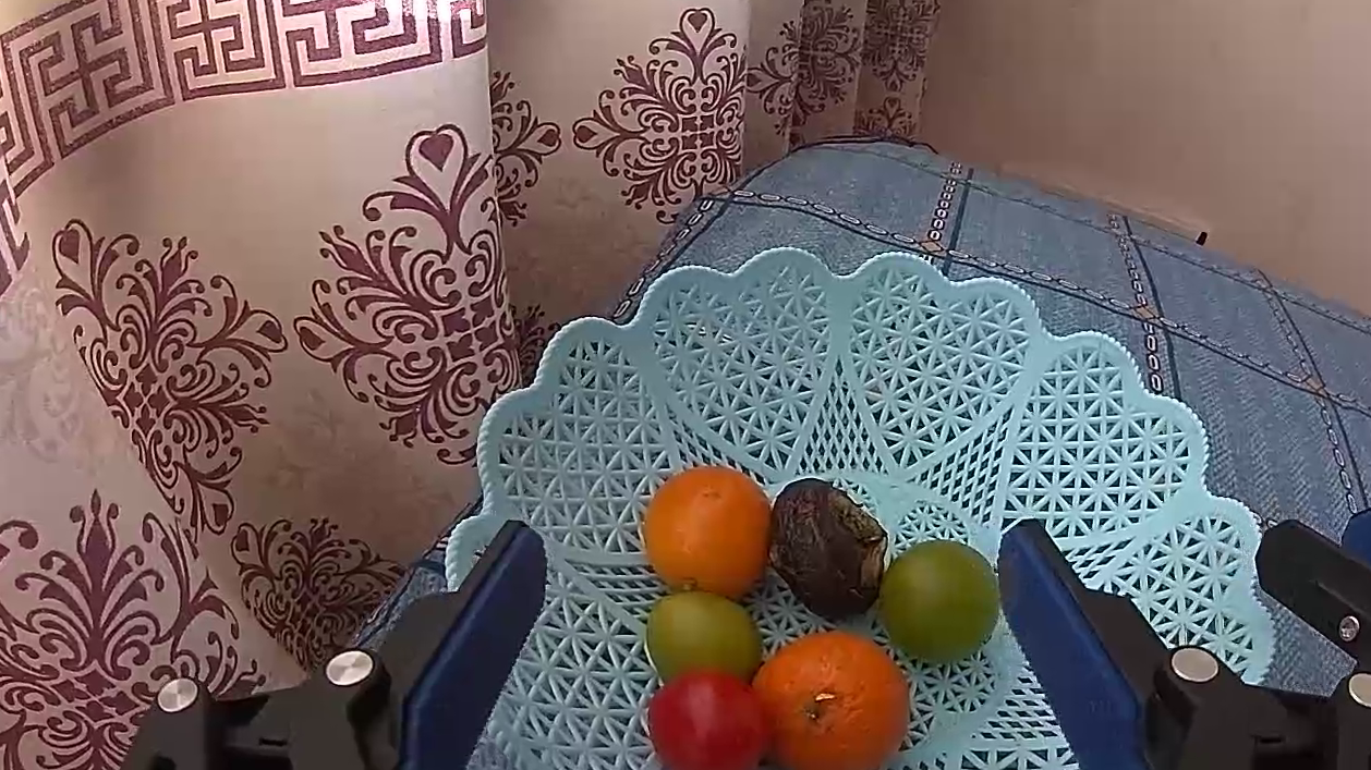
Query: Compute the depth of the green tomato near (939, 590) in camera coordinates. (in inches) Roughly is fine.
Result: The camera is 6 in from the green tomato near (939, 590).
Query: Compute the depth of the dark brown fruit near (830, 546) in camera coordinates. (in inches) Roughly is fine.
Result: The camera is 7 in from the dark brown fruit near (830, 546).
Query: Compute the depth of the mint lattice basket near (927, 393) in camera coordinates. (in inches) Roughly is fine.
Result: The camera is 9 in from the mint lattice basket near (927, 393).
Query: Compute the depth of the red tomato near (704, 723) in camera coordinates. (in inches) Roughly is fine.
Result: The camera is 5 in from the red tomato near (704, 723).
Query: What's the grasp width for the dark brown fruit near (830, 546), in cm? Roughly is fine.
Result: I'd put it at 4 cm.
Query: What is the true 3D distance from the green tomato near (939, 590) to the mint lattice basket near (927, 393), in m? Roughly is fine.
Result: Roughly 0.09 m.
